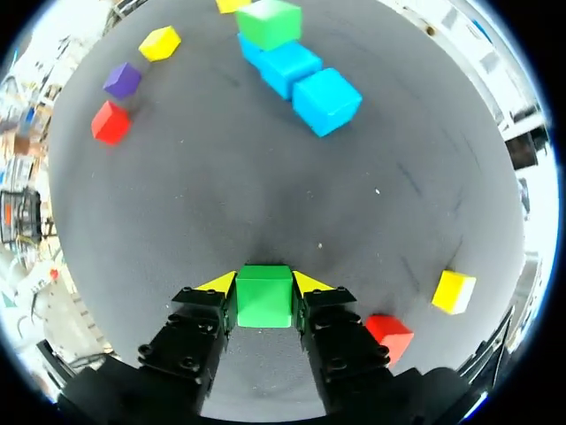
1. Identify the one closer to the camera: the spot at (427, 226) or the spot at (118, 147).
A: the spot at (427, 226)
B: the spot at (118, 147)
A
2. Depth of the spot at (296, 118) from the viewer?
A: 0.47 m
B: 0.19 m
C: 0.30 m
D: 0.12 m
D
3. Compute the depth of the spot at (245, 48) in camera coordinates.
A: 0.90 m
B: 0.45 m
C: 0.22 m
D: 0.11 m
D
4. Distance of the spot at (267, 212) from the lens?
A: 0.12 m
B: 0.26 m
A
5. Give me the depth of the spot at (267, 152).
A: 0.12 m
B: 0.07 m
A
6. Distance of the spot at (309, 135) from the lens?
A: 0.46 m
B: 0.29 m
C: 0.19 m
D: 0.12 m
D
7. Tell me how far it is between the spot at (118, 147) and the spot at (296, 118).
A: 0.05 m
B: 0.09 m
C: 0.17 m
C
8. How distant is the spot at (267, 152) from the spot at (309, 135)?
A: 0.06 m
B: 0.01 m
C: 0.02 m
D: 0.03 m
D
